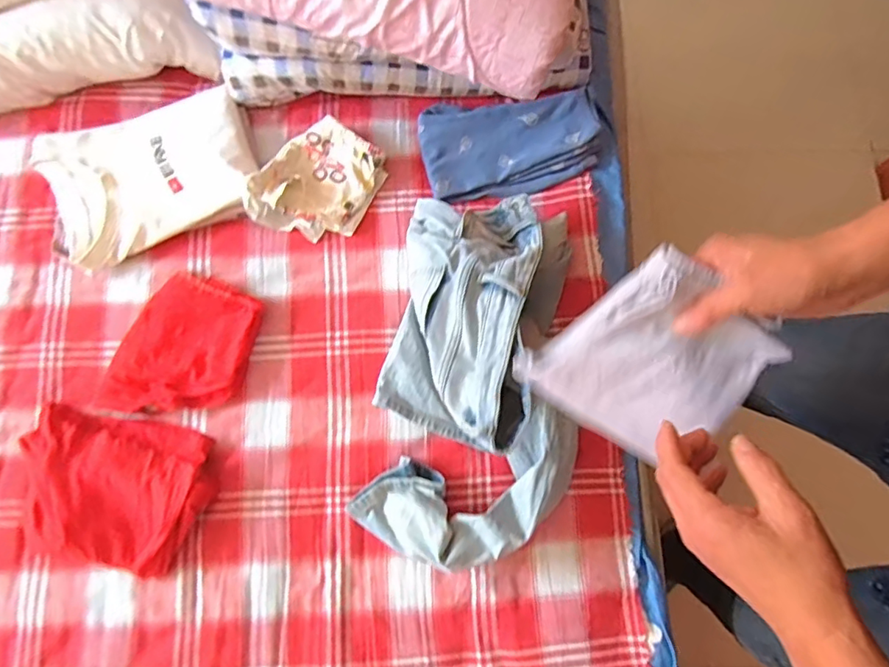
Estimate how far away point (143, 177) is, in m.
0.76
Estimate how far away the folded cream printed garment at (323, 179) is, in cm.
78.4
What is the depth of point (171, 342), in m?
0.72
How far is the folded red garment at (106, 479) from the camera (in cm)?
68.9
